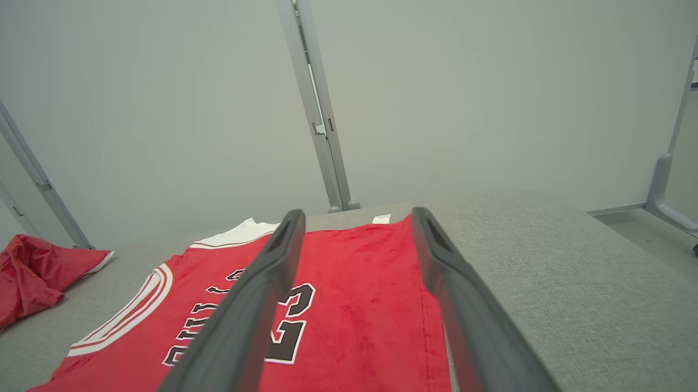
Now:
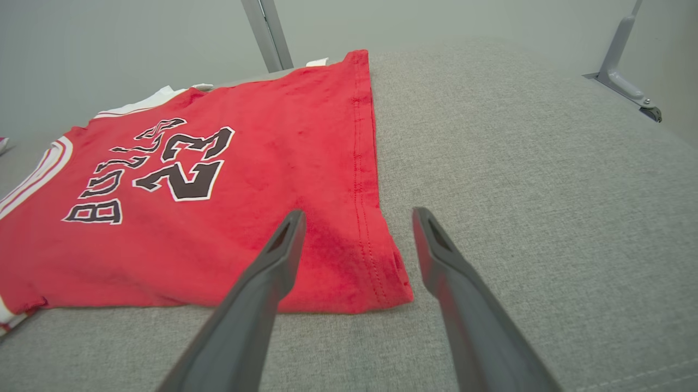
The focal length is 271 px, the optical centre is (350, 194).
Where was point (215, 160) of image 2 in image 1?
[298, 320]
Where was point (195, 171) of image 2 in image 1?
[281, 330]
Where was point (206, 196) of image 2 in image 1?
[291, 360]
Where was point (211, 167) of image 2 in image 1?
[295, 327]
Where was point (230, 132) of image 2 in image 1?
[311, 289]
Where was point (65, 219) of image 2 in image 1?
[164, 361]
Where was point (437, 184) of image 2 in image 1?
hidden
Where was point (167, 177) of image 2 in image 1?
hidden
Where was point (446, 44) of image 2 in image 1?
[493, 202]
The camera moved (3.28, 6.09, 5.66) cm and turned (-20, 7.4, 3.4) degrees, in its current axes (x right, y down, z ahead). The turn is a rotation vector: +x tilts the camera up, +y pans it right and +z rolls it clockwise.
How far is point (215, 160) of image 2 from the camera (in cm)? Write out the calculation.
In image 1: (298, 320)
Lens distortion: small
Corrected for the turn = (298, 320) rotated by (20, -7.4, -3.4) degrees = (272, 223)
Shift in y = 223 - 160 = 63 px
Pixels from centre = 223 - 194 = 29 px
Depth = (focal length · move down - pixels from centre · move ahead) / shift = (271 · 6.09 - 29 · 5.66) / 63 = (1650.39 - 164.14) / 63 = 1486.25 / 63 = 23.6 cm
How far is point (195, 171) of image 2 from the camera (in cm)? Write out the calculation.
In image 1: (281, 330)
Lens distortion: small
Corrected for the turn = (281, 330) rotated by (20, -7.4, -3.4) degrees = (257, 233)
Shift in x = 257 - 195 = 62 px
Pixels from centre = 257 - 350 = -93 px
Depth = (focal length · move right - pixels from centre · move ahead) / shift = (271 · 3.28 - (-93) · 5.66) / 62 = (888.88 - (-526.38)) / 62 = 1415.26 / 62 = 22.8 cm
